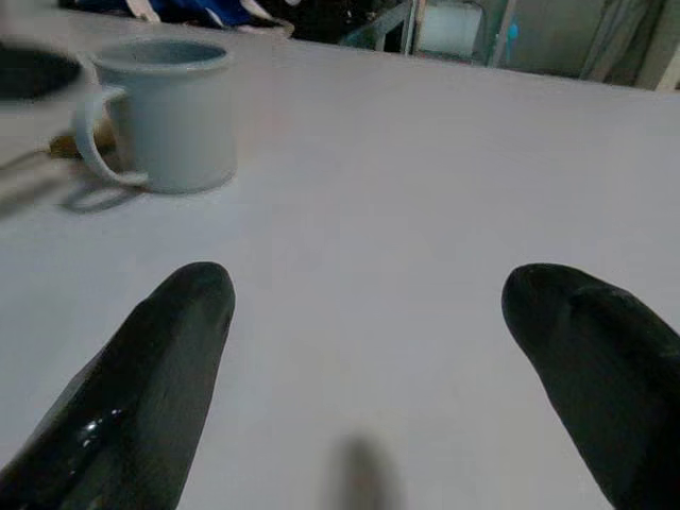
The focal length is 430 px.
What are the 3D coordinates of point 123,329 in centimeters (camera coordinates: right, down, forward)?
(-3.5, 1.3, 7.0)

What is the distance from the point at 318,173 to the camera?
31.6 cm

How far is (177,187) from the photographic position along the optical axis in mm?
278

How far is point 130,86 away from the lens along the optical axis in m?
0.232

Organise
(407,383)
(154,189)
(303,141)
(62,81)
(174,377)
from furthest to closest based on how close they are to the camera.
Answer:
(303,141) → (154,189) → (62,81) → (407,383) → (174,377)

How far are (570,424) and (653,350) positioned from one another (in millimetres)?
26

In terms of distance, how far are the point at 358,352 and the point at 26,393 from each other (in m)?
0.124

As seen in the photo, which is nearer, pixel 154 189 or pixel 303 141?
pixel 154 189

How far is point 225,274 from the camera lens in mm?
97

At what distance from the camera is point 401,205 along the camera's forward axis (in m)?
0.286

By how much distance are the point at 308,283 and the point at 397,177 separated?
14.0cm

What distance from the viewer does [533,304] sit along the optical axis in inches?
3.56

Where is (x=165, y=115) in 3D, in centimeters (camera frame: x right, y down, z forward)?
(-10.0, -7.9, 24.9)

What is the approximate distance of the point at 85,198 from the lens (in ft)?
0.873

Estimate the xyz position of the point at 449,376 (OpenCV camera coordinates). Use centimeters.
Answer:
(4.5, 5.0, 17.4)

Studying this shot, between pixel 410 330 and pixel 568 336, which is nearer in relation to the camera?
pixel 568 336

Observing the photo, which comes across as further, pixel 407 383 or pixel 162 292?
pixel 407 383

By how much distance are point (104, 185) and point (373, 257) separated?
0.600 feet

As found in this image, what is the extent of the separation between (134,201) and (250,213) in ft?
0.239

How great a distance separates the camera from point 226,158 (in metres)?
0.302

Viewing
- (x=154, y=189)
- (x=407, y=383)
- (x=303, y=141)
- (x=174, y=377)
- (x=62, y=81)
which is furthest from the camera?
(x=303, y=141)

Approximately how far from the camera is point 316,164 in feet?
1.081

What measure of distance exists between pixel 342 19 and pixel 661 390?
114.7cm
